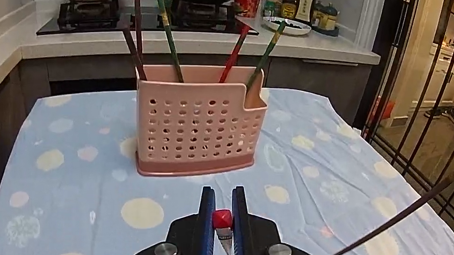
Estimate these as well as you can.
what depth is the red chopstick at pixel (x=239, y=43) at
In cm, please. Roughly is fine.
42 cm

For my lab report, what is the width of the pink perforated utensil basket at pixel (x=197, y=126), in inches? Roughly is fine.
7 in

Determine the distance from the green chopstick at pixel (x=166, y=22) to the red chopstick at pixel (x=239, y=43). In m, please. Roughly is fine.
0.11 m

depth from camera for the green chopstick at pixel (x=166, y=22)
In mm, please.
365 mm

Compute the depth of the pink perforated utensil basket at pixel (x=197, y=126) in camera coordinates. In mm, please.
385 mm

